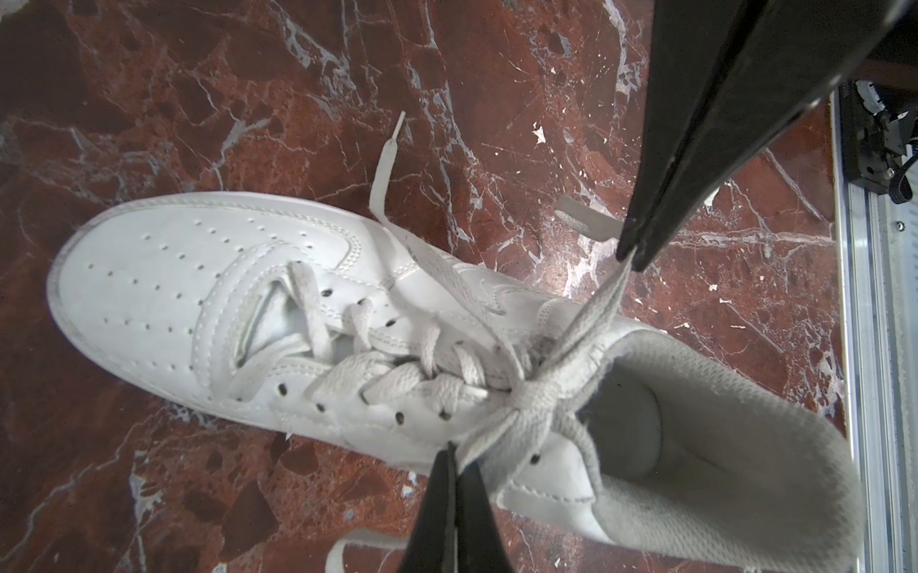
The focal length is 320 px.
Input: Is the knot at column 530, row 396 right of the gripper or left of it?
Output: Right for the knot at column 530, row 396.
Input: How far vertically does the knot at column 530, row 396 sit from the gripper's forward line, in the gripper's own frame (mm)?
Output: Move 26 millimeters up.
